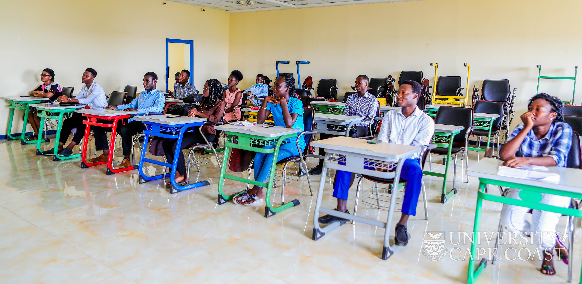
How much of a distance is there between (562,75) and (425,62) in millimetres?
2348

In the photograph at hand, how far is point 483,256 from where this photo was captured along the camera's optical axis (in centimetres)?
266

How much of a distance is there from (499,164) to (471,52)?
5987 mm

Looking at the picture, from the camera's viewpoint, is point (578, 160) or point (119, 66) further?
point (119, 66)

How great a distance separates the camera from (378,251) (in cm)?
272

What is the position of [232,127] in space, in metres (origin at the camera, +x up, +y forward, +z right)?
(0.12, 3.41, -0.50)

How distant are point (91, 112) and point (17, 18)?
3.83 metres

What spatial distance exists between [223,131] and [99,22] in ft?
16.1

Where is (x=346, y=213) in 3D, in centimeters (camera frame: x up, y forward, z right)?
(-51, 286, 39)

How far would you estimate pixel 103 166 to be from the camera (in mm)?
4926

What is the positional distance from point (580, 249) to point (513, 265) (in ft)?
2.18

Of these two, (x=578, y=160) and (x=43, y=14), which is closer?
(x=578, y=160)

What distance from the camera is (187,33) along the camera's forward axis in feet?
32.0

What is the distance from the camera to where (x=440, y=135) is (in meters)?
3.90

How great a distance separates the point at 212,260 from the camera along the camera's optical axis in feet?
8.27

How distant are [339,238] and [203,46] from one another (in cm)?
834

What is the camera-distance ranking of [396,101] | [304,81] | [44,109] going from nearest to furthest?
[44,109] → [396,101] → [304,81]

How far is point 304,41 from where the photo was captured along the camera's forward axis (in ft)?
32.1

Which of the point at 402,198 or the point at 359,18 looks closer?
the point at 402,198

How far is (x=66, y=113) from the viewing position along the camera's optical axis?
21.3 ft

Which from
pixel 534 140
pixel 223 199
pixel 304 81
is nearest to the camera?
pixel 534 140

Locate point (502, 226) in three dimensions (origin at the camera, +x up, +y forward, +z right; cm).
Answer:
(-59, 280, 147)

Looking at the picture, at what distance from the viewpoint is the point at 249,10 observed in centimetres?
1034
